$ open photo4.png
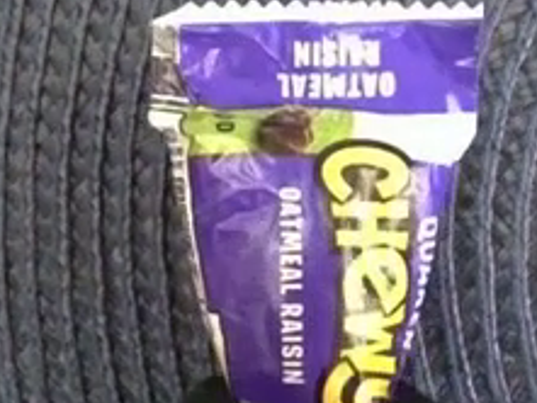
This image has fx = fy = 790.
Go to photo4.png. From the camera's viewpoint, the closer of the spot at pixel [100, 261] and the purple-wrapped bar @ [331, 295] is the purple-wrapped bar @ [331, 295].
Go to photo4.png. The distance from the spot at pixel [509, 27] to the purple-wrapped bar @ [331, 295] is 5.2 centimeters.
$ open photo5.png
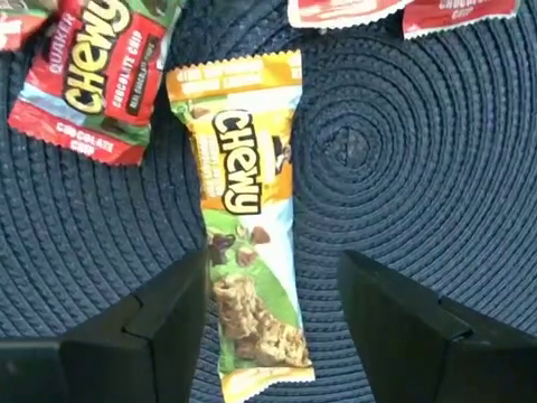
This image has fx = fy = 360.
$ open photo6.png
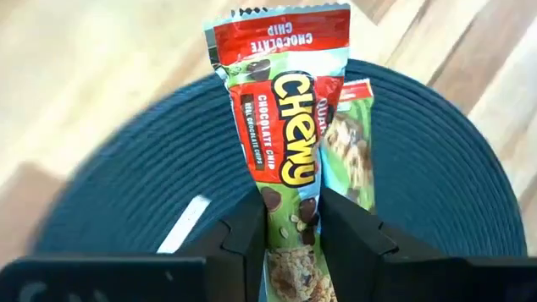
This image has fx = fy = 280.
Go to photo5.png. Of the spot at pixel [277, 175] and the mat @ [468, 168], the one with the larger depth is the mat @ [468, 168].
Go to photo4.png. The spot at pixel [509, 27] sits 11.5 centimeters from the camera.
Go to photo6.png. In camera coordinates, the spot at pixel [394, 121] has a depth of 19.2 centimeters.
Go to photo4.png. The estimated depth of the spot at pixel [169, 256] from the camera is 11.7 centimeters.
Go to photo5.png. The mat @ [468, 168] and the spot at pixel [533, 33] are 5.5 centimeters apart.
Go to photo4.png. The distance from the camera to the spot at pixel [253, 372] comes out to 8.7 centimeters.
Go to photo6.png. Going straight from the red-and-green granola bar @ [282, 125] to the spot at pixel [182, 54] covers 10.8 centimeters.
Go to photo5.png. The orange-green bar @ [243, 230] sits 12.8 centimeters from the camera.
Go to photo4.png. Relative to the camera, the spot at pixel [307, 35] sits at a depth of 8.6 centimeters.
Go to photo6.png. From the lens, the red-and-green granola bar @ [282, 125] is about 8.3 centimeters away.
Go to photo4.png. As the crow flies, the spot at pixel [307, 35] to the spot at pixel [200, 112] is 1.4 centimeters.
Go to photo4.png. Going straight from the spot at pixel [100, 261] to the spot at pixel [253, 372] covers 3.8 centimeters.
